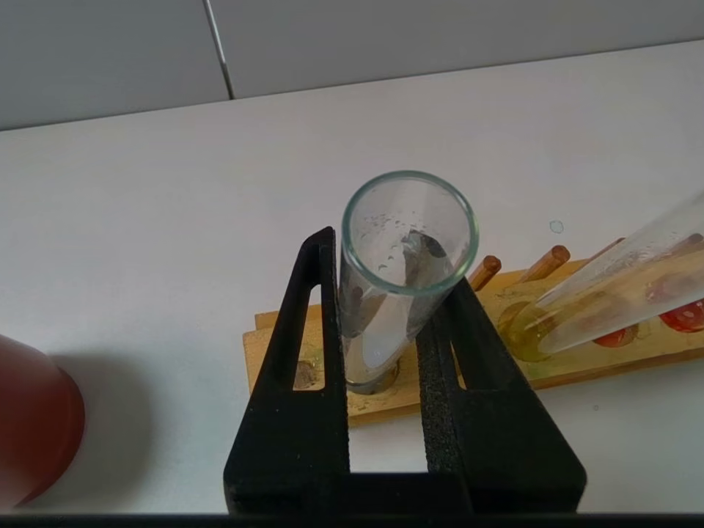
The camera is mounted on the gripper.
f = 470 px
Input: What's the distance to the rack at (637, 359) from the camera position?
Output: The depth is 17.7 cm.
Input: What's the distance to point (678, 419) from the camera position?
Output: The depth is 25.4 cm.
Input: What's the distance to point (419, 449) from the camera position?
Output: The depth is 24.2 cm.
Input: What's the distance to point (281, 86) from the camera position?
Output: The depth is 31.8 cm.
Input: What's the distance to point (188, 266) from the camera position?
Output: The depth is 27.3 cm.
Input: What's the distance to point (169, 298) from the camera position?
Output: The depth is 26.5 cm.
